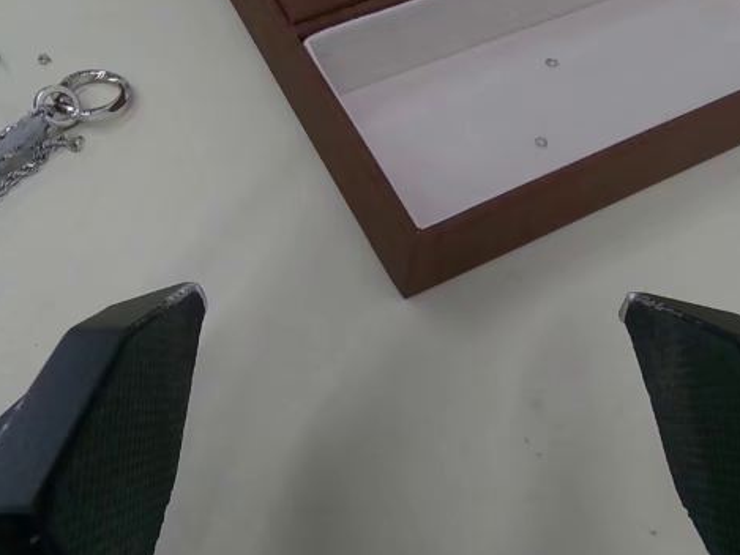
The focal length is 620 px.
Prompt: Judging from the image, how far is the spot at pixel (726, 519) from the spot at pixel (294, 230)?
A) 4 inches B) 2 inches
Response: A) 4 inches

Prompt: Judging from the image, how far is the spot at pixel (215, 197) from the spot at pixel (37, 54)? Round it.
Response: 3 inches

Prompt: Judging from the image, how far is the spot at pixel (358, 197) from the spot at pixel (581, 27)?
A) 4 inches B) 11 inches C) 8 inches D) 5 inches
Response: A) 4 inches

